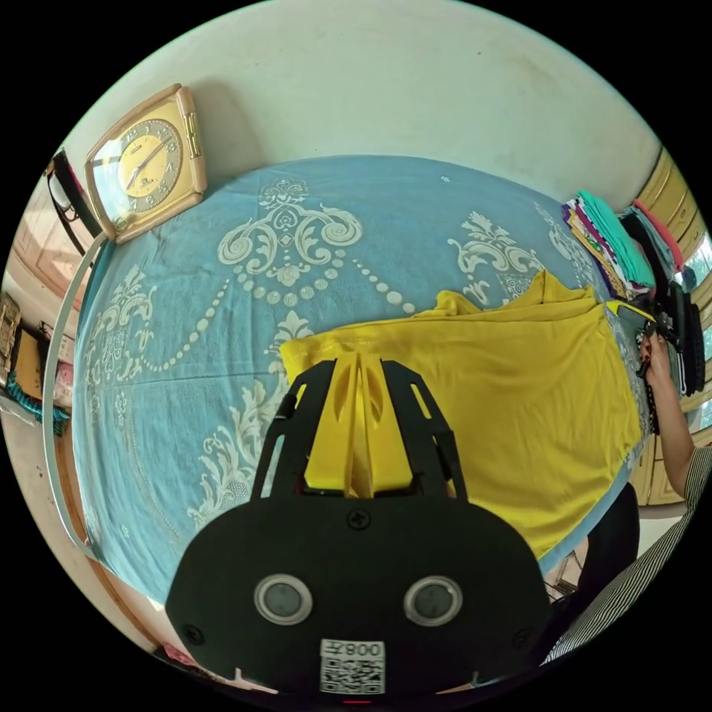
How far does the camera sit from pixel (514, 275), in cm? 43.7 cm
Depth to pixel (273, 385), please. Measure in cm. 34.1 cm
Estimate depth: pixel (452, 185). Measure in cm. 53.9 cm
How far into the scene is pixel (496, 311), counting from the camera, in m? 0.374 m
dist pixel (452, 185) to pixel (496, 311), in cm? 55.8 cm
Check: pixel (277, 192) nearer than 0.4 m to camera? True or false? false
